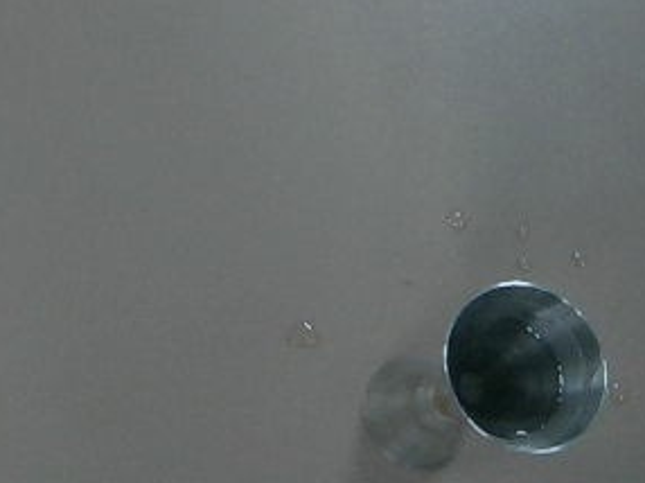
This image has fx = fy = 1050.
Prompt: Point (343,267) and point (46,303): distance in inches?
Response: 4.6

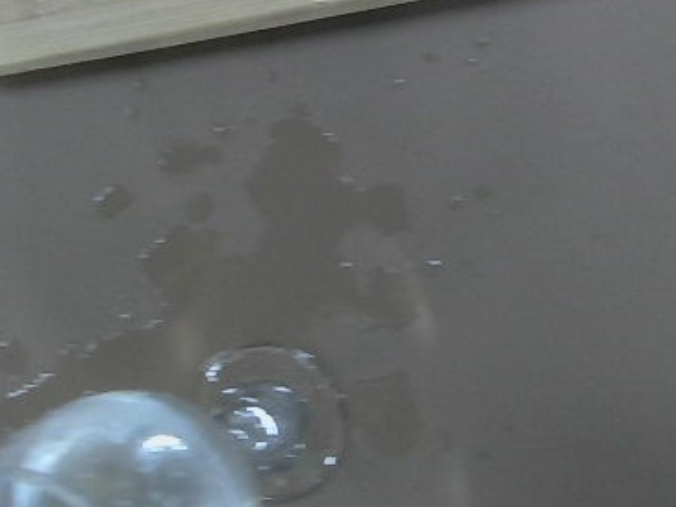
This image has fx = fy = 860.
Prompt: Point (647,483) and point (563,13): distance in inches?
Response: 7.8

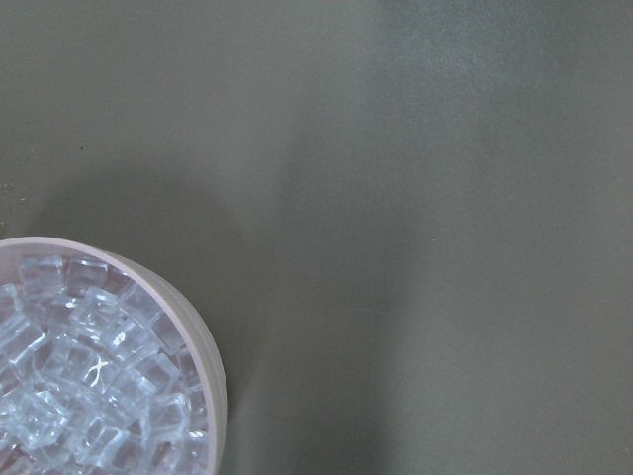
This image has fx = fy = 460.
Prompt: Point (374,181) and point (409,262): distance in inches?
Response: 2.3

